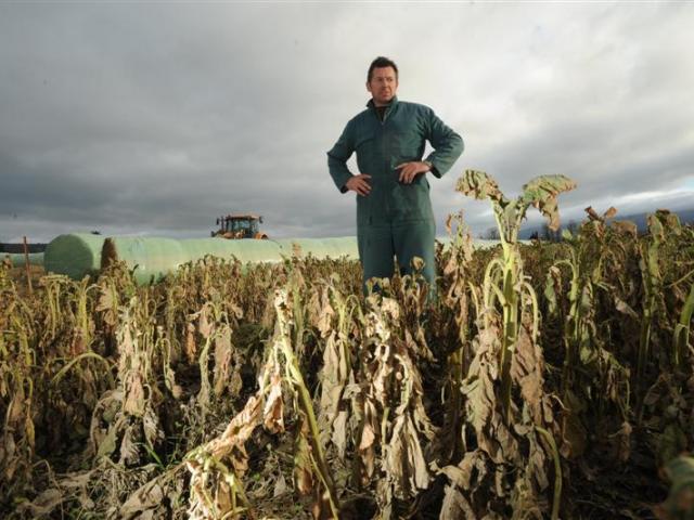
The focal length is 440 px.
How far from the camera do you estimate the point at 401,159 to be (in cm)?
344

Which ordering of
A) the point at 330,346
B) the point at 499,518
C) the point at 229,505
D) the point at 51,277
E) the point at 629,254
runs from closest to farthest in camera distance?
the point at 229,505
the point at 499,518
the point at 330,346
the point at 629,254
the point at 51,277

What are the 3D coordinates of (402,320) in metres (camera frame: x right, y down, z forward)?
(0.24, 0.26, 1.87)

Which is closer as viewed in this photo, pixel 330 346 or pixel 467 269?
pixel 330 346

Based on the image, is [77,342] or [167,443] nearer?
[167,443]

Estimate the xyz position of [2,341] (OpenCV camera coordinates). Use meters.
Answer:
(-1.68, 0.40, 2.14)

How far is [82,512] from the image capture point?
1755 mm

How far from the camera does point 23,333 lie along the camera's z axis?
2189 millimetres

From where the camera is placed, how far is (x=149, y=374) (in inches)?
83.6

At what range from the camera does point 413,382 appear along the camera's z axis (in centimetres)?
129

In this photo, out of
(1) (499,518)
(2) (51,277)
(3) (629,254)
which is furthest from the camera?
(2) (51,277)

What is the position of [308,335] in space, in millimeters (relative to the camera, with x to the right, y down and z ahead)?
(-235, 461, 2676)

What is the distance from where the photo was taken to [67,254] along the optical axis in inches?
326

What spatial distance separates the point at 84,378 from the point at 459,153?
289cm

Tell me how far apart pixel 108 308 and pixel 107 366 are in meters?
0.72

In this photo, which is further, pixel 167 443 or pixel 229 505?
pixel 167 443

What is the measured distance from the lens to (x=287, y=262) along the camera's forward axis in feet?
10.4

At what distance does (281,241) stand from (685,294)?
35.0 ft

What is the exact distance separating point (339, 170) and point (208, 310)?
5.81ft

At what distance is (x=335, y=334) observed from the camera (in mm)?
1630

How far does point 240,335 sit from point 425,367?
1.81 m

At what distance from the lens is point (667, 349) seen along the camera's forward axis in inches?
89.3

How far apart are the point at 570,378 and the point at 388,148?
2.10m
